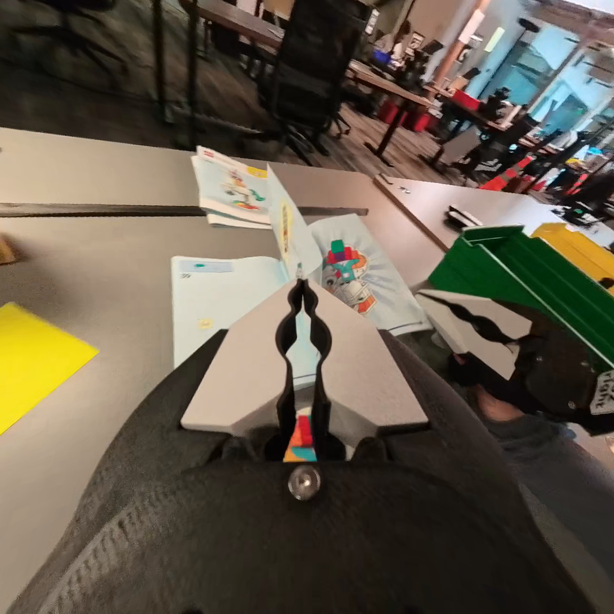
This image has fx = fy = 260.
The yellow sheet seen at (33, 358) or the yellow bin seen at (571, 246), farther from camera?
the yellow bin

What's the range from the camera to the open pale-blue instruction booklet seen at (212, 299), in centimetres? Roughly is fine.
27 centimetres

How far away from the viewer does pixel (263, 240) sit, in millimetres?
363 millimetres

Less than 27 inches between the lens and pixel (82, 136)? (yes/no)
no

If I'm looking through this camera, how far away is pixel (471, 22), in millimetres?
4834 millimetres

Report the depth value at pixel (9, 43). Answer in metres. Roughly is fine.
1.77 metres

